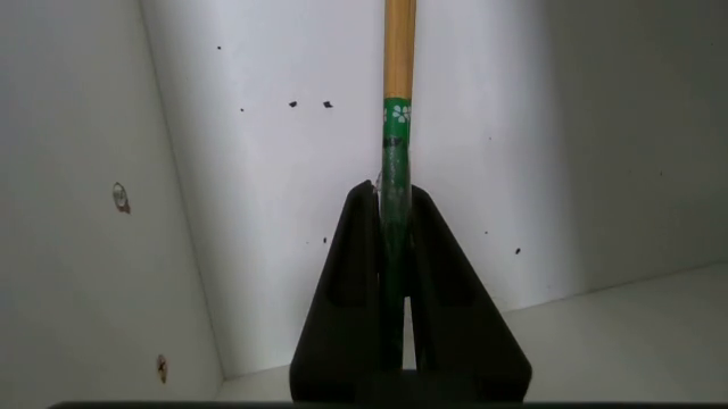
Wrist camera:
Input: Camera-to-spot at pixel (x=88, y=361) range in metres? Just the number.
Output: 0.100
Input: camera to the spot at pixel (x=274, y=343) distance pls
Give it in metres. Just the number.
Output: 0.194
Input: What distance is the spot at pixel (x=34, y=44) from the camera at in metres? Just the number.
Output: 0.101
